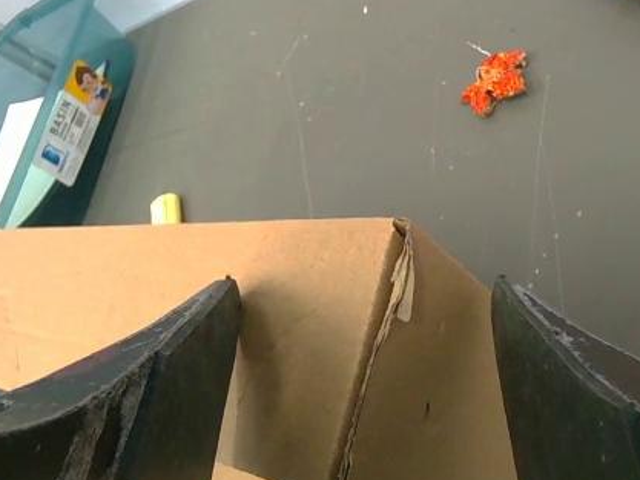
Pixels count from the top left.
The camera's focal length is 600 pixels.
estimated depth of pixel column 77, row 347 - 0.191 m.
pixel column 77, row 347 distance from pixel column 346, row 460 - 0.105 m.
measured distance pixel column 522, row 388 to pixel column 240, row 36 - 0.522 m.
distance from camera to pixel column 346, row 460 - 0.121 m.
